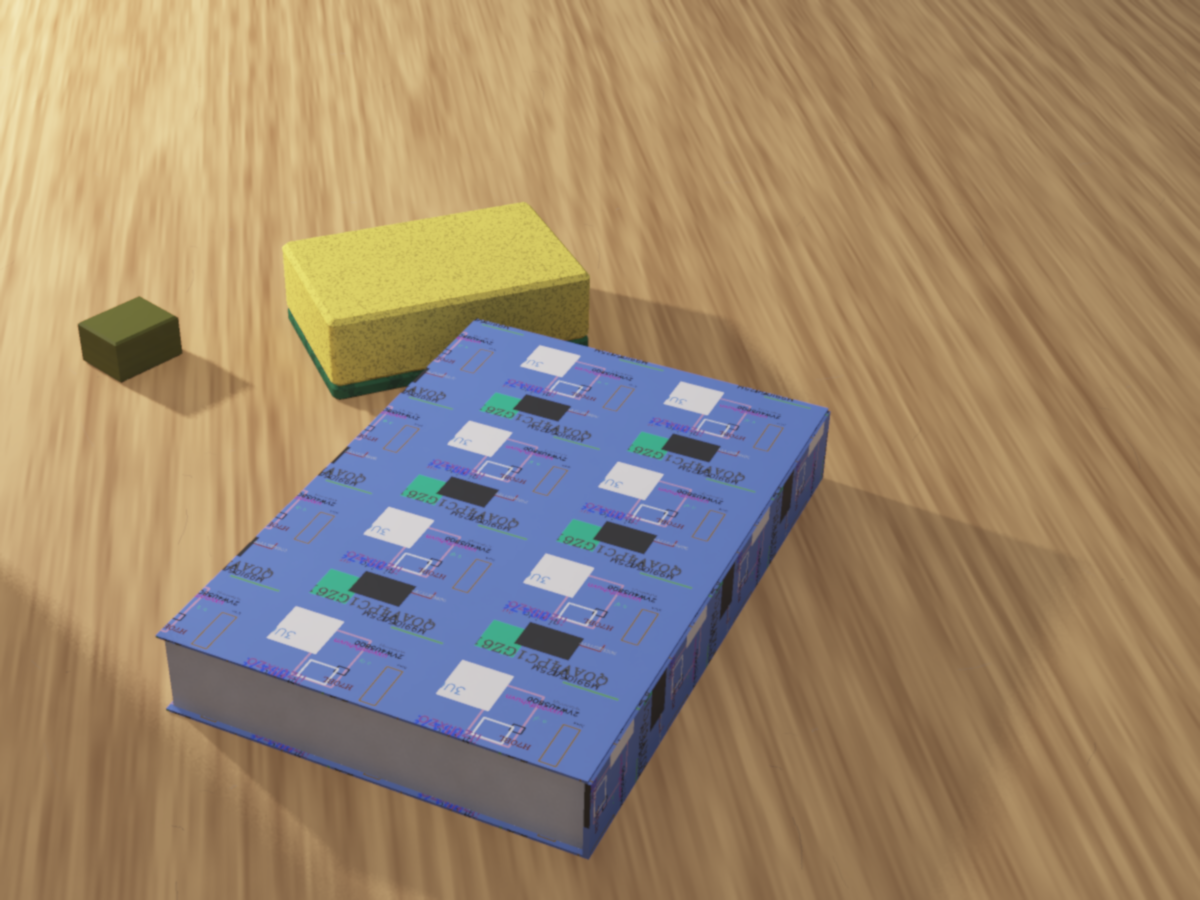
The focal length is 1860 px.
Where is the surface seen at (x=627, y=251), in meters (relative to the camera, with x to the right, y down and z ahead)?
(0.012, -0.090, 0.843)

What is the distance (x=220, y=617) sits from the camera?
1.887ft

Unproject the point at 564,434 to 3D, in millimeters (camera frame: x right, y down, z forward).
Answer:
(-13, -6, 663)

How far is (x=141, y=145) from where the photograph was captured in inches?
36.25

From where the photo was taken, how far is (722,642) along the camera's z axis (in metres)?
0.619

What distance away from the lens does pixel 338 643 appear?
1.858 feet

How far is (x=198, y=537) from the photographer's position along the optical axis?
2.162 feet

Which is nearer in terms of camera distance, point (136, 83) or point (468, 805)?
point (468, 805)

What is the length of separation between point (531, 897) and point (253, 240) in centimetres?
41.0

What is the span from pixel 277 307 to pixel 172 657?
253 mm

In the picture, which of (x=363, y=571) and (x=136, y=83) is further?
(x=136, y=83)

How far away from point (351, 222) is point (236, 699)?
0.341 m

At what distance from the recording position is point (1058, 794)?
0.564m

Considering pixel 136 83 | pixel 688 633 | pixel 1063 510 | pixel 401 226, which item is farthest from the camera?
pixel 136 83

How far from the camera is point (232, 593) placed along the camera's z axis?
58.5 centimetres

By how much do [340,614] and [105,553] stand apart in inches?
4.65

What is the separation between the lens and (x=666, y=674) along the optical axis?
564 millimetres

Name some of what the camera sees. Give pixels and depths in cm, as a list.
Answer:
- block (130, 339): 73.4 cm
- sponge (427, 292): 73.4 cm
